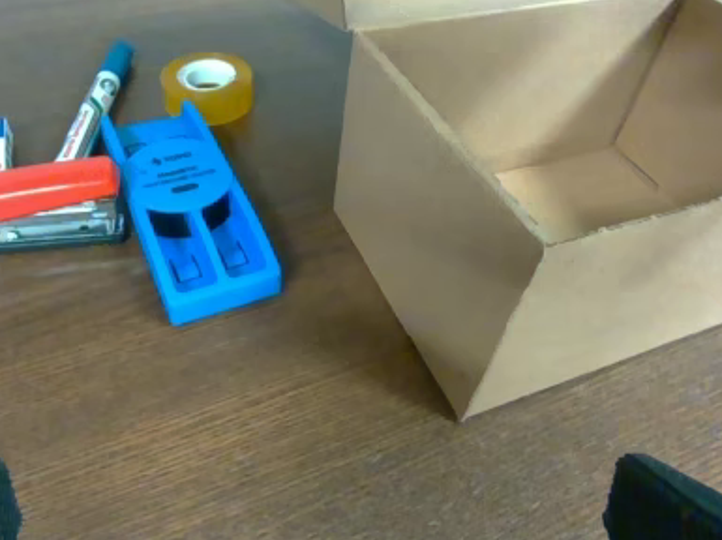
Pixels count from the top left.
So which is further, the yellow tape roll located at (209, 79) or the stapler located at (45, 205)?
The yellow tape roll sits farther back.
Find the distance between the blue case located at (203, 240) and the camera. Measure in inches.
10.9 inches from the camera.
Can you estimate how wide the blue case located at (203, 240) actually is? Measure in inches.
I'd estimate 2.1 inches.
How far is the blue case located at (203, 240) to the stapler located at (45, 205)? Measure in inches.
Estimated: 2.9 inches.
